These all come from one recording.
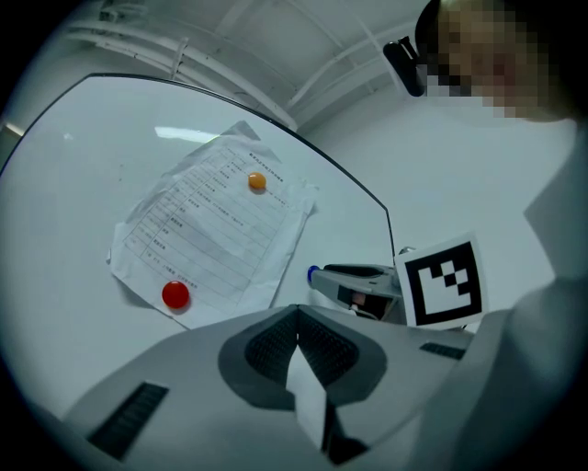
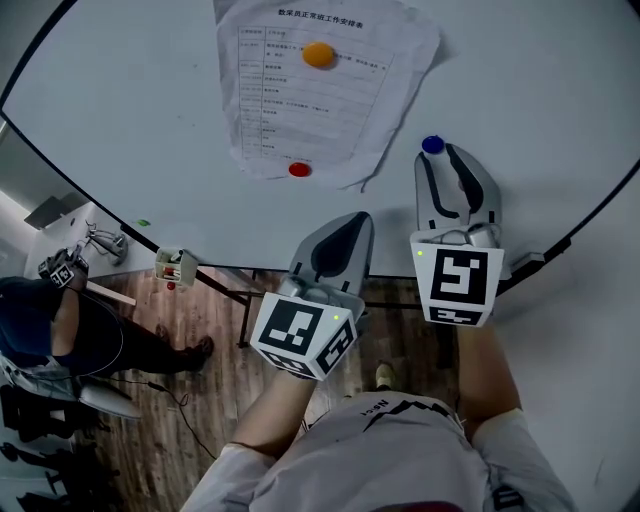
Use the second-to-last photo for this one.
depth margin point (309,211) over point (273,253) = 5.9 cm
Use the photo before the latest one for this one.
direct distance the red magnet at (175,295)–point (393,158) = 122.3 cm
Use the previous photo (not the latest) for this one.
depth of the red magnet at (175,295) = 11.2 cm
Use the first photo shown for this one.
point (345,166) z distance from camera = 108.2 cm
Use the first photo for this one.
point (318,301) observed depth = 22.0 cm
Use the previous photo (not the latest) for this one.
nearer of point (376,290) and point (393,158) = point (376,290)
